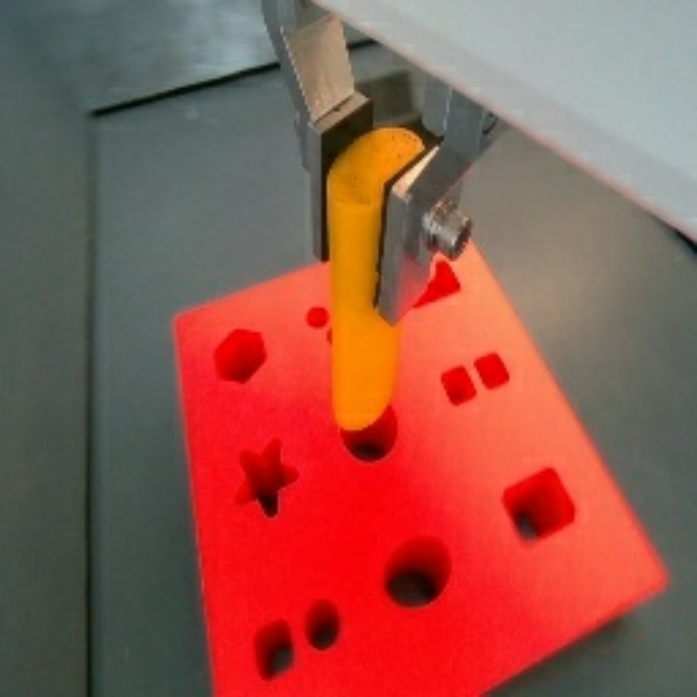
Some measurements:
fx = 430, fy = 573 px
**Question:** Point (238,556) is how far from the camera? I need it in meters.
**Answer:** In this image, the depth of point (238,556) is roughly 0.228 meters.

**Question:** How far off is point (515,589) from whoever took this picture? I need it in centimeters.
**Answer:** Along the camera's viewing axis, point (515,589) is 21.7 centimeters out.

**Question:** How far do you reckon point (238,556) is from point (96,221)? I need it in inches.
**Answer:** The direct distance between point (238,556) and point (96,221) works out to 13.2 inches.

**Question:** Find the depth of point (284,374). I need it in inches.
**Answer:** Point (284,374) has a depth from the camera of 11.0 inches.

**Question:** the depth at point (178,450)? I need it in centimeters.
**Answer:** The distance from the camera to point (178,450) is 31.2 centimeters.

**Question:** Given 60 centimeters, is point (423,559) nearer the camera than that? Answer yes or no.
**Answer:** yes

